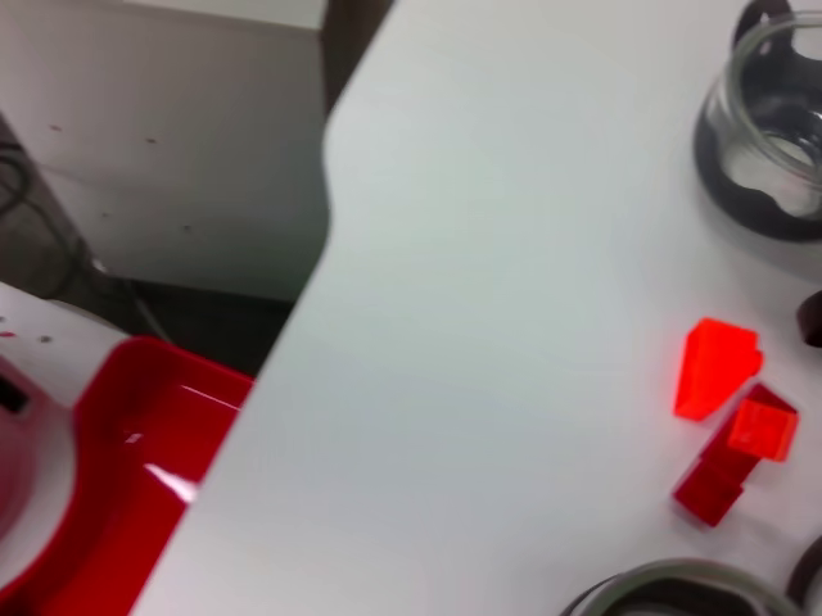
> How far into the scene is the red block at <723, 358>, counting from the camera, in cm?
26.2 centimetres
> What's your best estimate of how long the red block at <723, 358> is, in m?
0.031 metres
